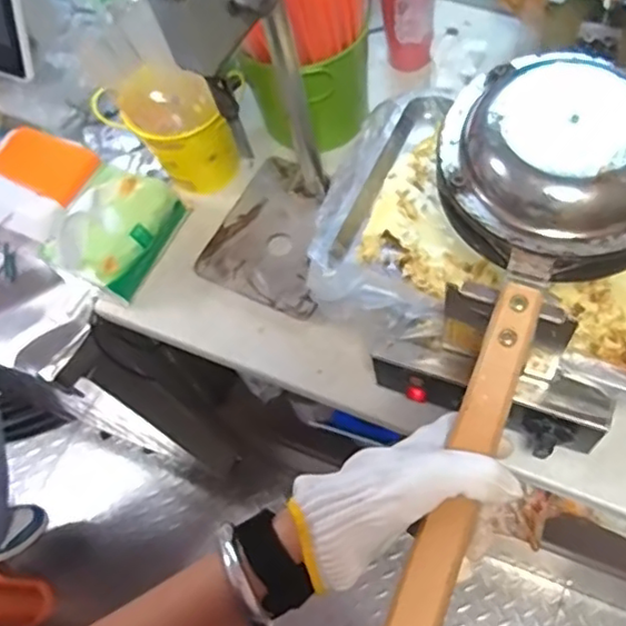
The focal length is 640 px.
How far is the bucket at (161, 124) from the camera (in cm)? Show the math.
Edges: (101, 87), (221, 189)
True size ≈ 17.7 cm
Size in the image = √((221 - 101)² + (189 - 87)²) = 157 px
Distance from the camera = focal length · true size / size in the image = 640 · 17.7 / 157 = 72.2 cm
